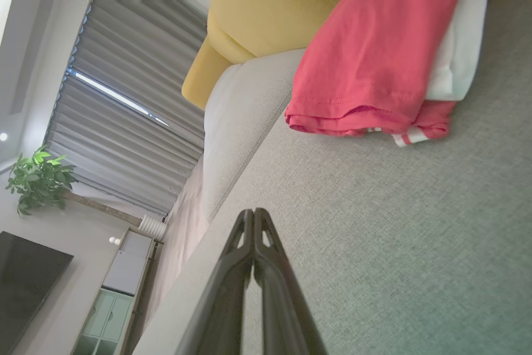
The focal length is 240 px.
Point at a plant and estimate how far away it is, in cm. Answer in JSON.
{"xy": [41, 178], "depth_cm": 278.0}
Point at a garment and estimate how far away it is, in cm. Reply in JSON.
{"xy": [363, 70], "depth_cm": 17.0}
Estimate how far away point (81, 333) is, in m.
1.826
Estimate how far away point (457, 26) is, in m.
0.133
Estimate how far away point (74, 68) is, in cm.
304.0
